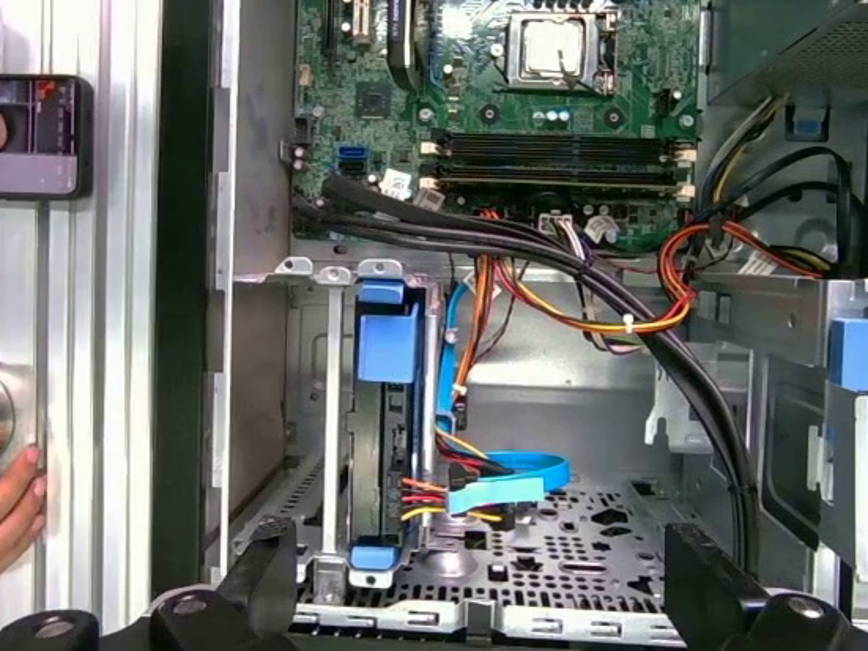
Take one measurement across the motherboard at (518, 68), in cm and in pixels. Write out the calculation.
True size: about 24.3 cm
Endpoints: (297, 64), (697, 73)
Apparent size = sqrt((697 - 297)^2 + (73 - 64)^2) = 400 px
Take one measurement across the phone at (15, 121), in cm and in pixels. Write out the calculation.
True size: about 7.8 cm
Endpoints: (15, 76), (15, 197)
Apparent size = 197 - 76 = 121 px
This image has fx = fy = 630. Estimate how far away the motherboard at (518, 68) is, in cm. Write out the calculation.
Distance = focal length * true size / apparent size = 630 * 24.3 / 400 = 38.3 cm
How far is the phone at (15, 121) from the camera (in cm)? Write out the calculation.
Distance = focal length * true size / apparent size = 630 * 7.8 / 121 = 40.6 cm
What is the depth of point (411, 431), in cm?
25.2
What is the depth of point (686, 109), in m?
0.37
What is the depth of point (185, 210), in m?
0.23
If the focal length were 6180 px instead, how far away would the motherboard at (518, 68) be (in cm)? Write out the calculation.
Distance = focal length * true size / apparent size = 6180 * 24.3 / 400 = 375.4 cm
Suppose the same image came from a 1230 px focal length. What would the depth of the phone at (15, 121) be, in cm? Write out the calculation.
Distance = focal length * true size / apparent size = 1230 * 7.8 / 121 = 79.3 cm
